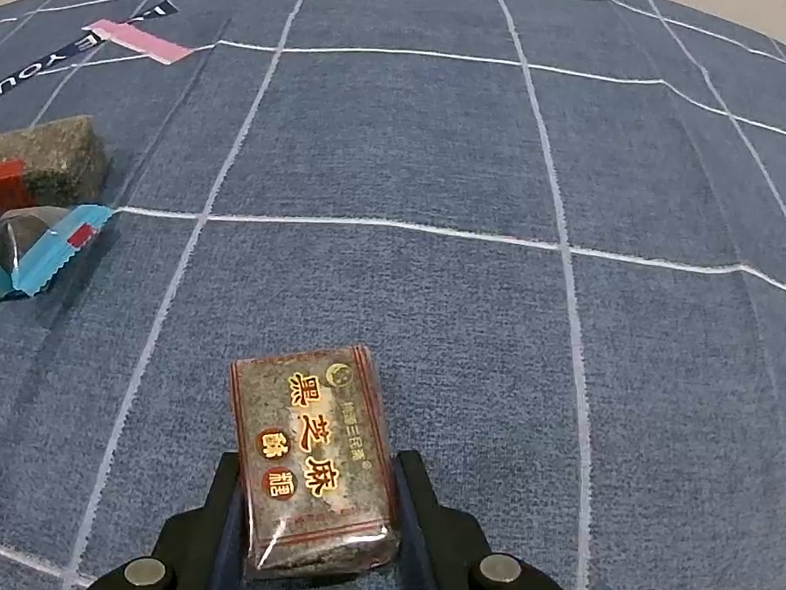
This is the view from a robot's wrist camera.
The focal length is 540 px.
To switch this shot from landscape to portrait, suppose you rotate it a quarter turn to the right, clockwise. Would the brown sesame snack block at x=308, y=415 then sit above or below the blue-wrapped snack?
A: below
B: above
A
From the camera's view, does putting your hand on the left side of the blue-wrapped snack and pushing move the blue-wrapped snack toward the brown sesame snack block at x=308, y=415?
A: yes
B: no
A
